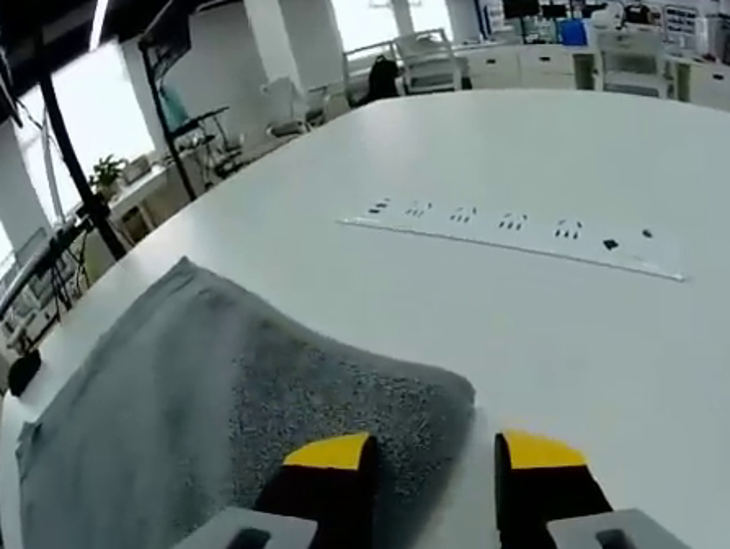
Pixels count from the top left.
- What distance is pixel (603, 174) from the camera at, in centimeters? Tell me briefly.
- The z-distance from the camera to pixel (603, 174) is 25.5 cm.
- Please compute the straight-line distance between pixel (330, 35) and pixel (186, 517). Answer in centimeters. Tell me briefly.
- The distance of pixel (330, 35) from pixel (186, 517) is about 484.6 cm.
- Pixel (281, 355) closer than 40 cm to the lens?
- Yep
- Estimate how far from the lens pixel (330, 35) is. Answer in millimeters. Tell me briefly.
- Pixel (330, 35) lies at roughly 3722 mm from the camera.
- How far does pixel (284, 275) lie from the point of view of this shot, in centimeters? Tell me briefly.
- Along the camera's viewing axis, pixel (284, 275) is 27.6 cm out.
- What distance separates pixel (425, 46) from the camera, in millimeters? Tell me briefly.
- The distance between the lens and pixel (425, 46) is 2256 mm.
